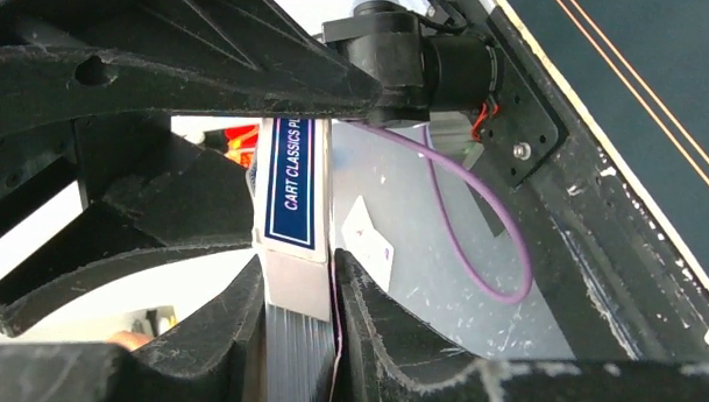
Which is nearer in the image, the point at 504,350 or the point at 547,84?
the point at 547,84

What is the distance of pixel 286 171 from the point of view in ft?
0.45

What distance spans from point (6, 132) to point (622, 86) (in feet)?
1.12

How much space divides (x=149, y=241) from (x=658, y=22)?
30.7cm

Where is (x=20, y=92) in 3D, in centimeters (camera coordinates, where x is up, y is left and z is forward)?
(2.4, 7.3, 10.4)

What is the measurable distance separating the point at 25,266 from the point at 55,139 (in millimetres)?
45

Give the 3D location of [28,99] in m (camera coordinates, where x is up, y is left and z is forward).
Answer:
(0.023, 0.073, 0.106)

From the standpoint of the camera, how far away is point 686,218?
0.31m

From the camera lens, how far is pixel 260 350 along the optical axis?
0.10 meters

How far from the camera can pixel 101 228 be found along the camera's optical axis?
0.573 ft

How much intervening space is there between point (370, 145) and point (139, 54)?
531 millimetres

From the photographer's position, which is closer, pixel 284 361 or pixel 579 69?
pixel 284 361

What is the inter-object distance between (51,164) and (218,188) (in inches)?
2.39

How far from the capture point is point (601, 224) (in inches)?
14.09

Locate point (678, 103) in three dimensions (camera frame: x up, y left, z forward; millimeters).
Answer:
(56, -184, 304)

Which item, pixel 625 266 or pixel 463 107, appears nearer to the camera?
pixel 625 266

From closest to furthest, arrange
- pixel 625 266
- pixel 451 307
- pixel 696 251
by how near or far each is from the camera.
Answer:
1. pixel 696 251
2. pixel 625 266
3. pixel 451 307

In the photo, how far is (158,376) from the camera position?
0.04 metres

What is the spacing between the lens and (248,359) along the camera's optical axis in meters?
0.08

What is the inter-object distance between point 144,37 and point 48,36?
0.03 meters

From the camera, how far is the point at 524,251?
0.42m

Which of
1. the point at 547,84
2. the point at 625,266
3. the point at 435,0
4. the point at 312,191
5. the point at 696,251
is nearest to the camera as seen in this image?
the point at 312,191

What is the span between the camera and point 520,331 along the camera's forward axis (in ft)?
1.43
